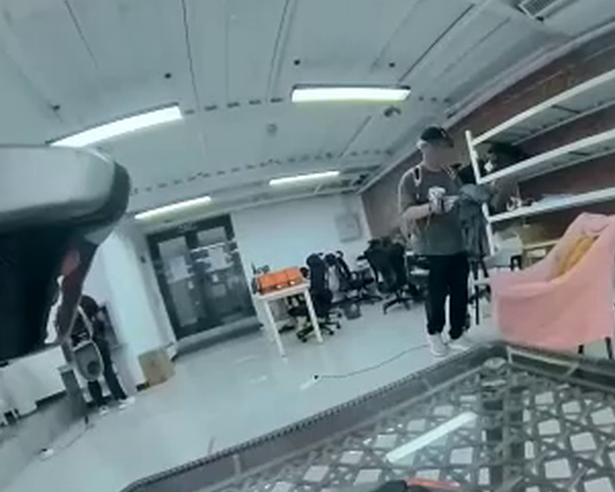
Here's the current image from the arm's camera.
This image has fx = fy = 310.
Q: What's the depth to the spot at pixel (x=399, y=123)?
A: 13.3 ft
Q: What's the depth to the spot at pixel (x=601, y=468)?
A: 0.4 ft
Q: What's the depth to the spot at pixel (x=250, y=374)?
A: 9.7 ft
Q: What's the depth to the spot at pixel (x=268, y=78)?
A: 9.2 ft
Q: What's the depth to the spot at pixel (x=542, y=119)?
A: 6.7 ft
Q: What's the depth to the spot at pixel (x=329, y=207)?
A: 18.9 ft
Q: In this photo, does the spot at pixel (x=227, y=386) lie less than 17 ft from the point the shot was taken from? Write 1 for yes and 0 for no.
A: 1
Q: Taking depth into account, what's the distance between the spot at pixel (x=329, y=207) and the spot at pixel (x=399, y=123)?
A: 6.9 ft
